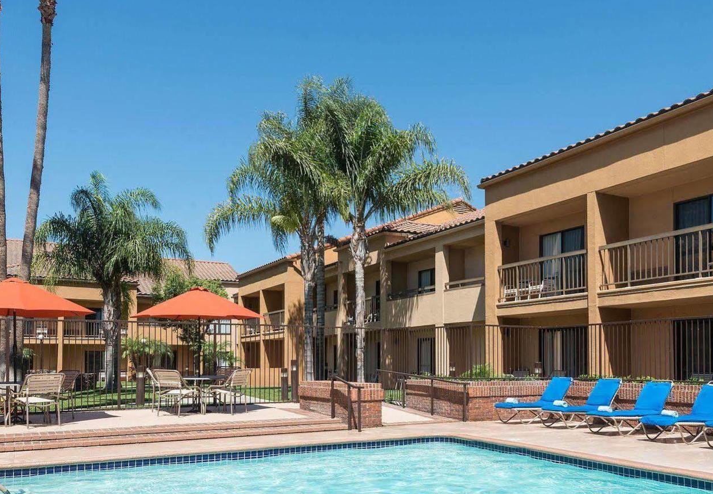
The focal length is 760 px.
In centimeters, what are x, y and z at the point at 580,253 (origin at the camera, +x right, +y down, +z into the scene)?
(613, 18, 2032)

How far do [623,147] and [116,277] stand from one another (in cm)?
2381

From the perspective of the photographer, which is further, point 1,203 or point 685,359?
point 1,203

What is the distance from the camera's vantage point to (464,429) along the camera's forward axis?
1558 cm

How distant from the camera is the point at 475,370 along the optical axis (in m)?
19.5

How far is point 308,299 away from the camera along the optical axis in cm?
2842

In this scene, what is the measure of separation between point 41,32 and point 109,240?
1100cm

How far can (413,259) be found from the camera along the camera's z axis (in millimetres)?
31527

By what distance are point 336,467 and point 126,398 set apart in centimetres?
1324

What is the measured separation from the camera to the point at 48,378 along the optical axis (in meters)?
15.0

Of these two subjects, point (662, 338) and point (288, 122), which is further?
point (288, 122)

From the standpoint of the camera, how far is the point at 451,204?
1105 inches

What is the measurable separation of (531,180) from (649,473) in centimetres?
1314

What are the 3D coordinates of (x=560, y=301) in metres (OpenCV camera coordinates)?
(5.61, 1.51, 20.55)

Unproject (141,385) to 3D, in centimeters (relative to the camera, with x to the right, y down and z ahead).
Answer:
(-507, 330, 1897)

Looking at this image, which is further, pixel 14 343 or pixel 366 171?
pixel 366 171

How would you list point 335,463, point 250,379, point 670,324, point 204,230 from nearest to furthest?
point 335,463 → point 670,324 → point 204,230 → point 250,379

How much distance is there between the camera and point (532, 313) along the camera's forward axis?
21.7 meters

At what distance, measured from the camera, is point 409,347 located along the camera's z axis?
100 feet

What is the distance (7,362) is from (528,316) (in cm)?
1411

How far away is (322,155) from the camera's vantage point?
77.8 feet

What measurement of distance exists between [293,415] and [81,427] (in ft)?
14.4

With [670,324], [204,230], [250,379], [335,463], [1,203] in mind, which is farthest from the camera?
[250,379]
